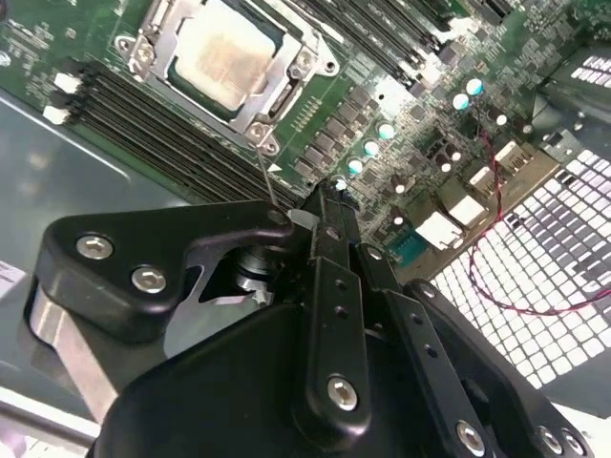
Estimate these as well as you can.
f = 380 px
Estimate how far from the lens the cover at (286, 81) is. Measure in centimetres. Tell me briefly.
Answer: From where the picture was taken, the cover at (286, 81) is about 19.9 centimetres away.
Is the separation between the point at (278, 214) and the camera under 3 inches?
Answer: No
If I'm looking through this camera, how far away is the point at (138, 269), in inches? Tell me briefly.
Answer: The point at (138, 269) has a depth from the camera of 2.8 inches.
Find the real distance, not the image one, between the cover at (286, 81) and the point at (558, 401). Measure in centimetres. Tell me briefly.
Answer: From the cover at (286, 81) to the point at (558, 401) it is 18.2 centimetres.
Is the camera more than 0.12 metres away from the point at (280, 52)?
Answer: Yes
